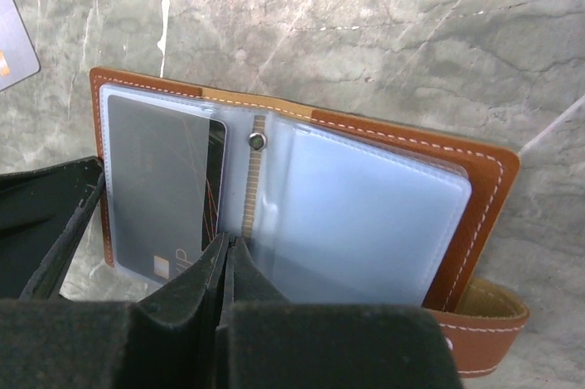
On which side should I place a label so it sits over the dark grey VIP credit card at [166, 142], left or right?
left
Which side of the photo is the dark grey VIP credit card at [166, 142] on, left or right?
left
